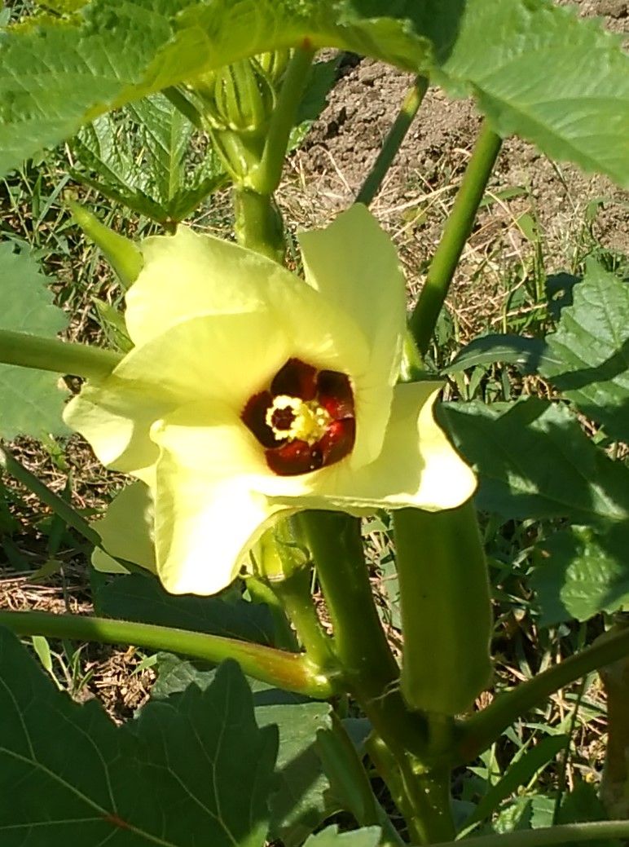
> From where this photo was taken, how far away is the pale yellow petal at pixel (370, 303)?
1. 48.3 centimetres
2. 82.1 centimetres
1
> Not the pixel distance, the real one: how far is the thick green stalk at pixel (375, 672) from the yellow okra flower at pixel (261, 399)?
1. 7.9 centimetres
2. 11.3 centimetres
2
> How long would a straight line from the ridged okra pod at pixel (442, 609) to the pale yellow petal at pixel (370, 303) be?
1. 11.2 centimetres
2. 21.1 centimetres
1
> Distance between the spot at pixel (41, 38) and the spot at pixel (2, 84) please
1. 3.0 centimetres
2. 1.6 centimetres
2
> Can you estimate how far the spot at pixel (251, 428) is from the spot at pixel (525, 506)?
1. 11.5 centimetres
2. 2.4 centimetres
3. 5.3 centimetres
1
